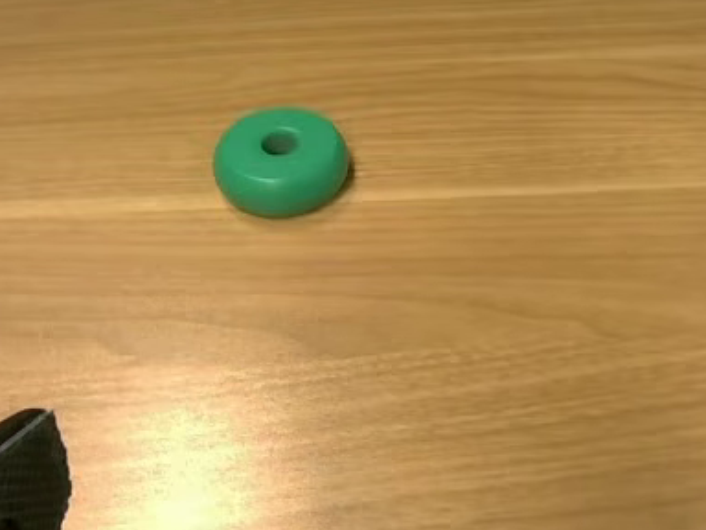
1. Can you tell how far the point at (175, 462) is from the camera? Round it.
Roughly 23 cm.
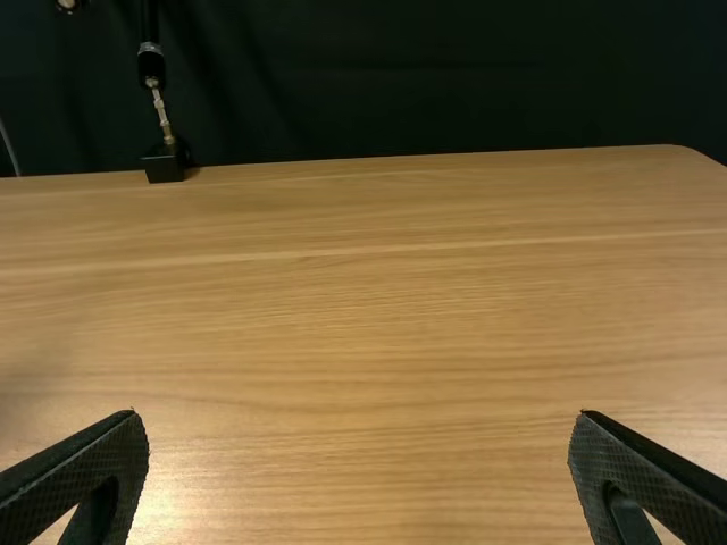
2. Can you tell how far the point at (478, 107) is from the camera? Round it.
Roughly 66 cm.
